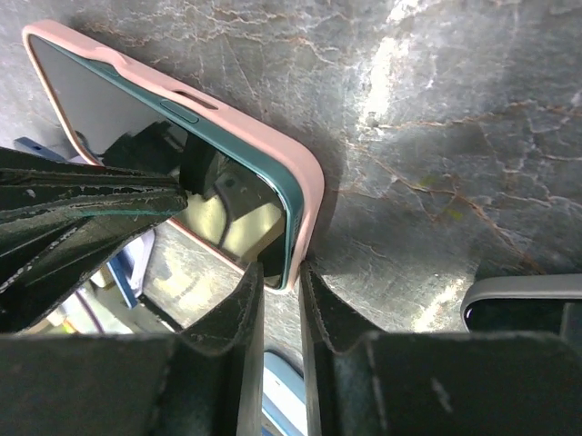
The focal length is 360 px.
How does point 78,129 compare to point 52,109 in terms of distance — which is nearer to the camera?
point 78,129

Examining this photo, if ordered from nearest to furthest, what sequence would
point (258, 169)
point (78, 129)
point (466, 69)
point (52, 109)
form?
point (466, 69) → point (258, 169) → point (78, 129) → point (52, 109)

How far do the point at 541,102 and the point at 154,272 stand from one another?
0.881 ft

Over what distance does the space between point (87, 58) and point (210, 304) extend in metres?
0.165

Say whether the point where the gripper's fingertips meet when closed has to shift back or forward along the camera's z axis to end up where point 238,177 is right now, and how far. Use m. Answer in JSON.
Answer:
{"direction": "back", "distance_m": 0.034}

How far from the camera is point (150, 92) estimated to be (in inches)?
4.89

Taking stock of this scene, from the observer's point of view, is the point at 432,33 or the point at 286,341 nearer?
the point at 432,33

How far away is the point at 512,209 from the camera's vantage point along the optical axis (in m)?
0.086

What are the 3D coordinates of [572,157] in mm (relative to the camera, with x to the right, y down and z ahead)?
(59, -13, 73)

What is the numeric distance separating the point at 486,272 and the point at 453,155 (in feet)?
0.121

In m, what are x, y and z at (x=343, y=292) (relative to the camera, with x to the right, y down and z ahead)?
(0.022, 0.030, 0.146)

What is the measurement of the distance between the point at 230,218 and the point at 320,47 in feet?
0.236

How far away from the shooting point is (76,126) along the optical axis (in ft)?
0.593

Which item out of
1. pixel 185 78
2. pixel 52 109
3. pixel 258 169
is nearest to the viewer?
pixel 258 169

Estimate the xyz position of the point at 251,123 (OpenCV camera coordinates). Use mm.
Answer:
(-12, -31, 116)

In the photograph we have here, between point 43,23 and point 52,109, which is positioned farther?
point 52,109

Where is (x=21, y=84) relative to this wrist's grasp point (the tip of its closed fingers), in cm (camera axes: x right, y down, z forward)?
(-17.0, -10.7, 7.7)

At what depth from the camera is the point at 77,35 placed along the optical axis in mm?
143

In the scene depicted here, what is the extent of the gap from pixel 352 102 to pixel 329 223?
0.046 metres

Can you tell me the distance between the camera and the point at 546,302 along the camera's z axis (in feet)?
0.271

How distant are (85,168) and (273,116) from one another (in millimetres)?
66

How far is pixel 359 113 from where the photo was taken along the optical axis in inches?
3.79

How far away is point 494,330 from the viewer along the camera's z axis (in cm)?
9.7

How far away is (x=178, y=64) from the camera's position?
128mm

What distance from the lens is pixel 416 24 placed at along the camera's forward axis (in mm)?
76

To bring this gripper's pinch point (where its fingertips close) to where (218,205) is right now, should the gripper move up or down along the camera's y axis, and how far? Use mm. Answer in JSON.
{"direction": "up", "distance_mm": 26}

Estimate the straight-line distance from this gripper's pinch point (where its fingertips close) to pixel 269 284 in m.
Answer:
0.011
